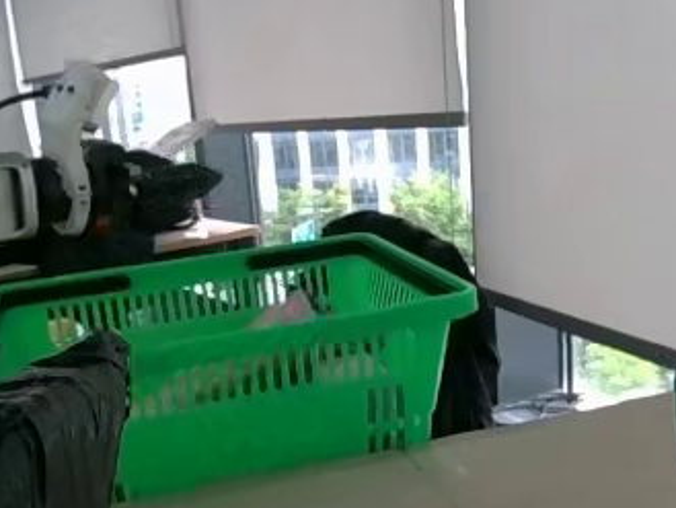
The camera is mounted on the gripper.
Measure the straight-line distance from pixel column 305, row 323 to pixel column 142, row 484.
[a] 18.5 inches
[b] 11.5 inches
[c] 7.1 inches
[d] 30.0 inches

[c]

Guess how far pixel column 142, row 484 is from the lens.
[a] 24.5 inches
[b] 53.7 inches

[a]

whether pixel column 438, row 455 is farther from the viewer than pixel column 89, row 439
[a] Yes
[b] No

[a]

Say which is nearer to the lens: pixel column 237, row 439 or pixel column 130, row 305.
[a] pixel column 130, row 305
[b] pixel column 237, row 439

[b]

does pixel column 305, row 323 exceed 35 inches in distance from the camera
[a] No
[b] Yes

[a]

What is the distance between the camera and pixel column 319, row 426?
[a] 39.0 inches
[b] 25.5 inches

[b]

